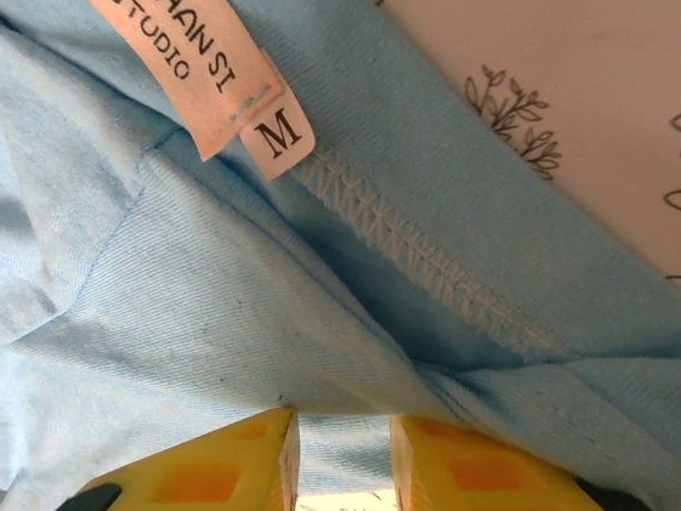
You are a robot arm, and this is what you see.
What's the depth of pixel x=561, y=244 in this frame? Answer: 6.4 centimeters
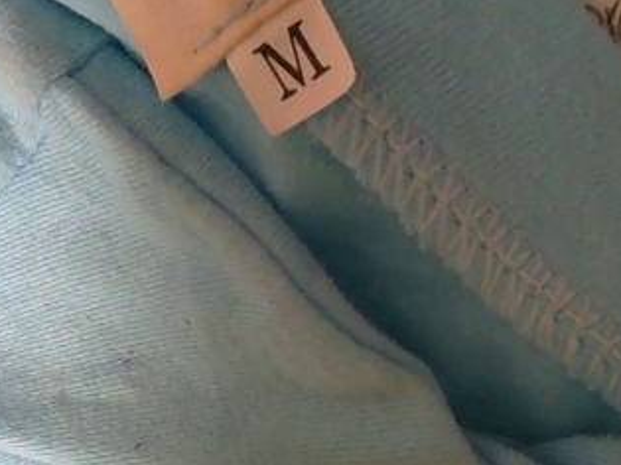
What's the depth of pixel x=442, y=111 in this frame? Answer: 7.1 centimeters
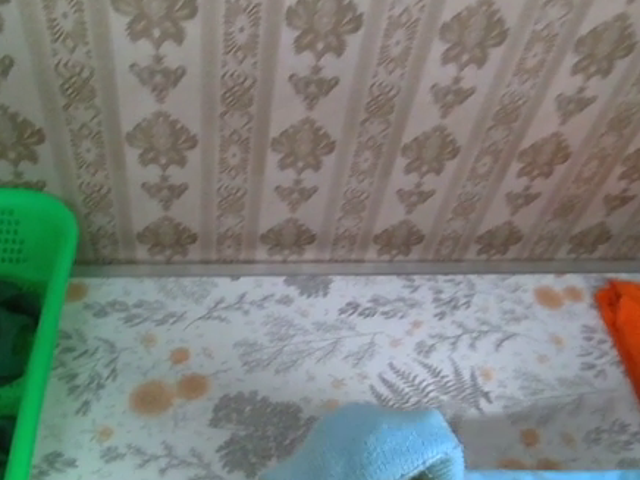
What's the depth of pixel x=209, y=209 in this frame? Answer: 64.5 centimeters
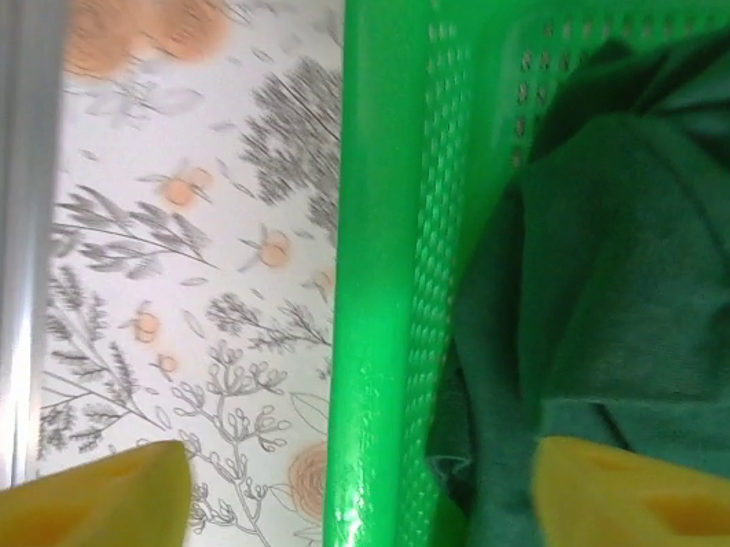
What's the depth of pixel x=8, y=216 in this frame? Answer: 24.4 centimeters
